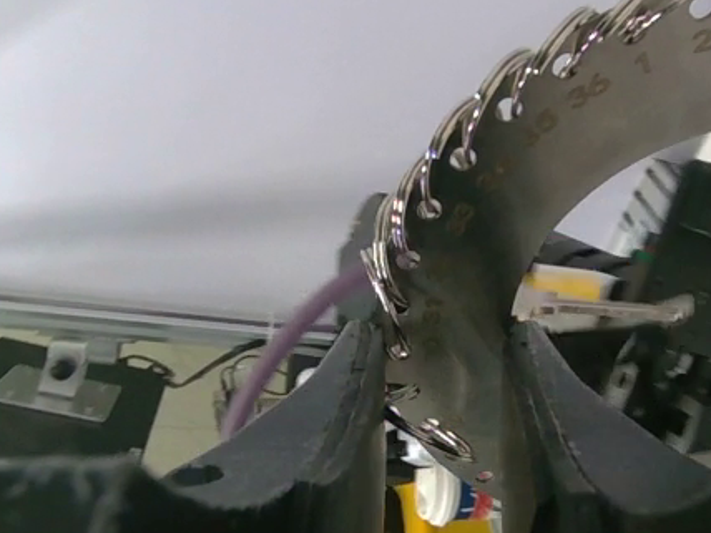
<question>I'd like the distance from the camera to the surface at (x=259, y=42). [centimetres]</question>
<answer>63.7 cm or so.</answer>
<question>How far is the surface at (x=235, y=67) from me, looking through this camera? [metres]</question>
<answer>I'd estimate 0.652 m.</answer>
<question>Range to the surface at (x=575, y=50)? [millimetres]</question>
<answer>Close to 123 mm.</answer>
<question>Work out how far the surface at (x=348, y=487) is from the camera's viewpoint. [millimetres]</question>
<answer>78 mm, roughly.</answer>
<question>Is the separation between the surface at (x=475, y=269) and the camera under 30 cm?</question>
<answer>yes</answer>
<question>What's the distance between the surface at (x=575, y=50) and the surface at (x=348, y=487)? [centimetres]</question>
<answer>Roughly 8.6 cm in a straight line.</answer>
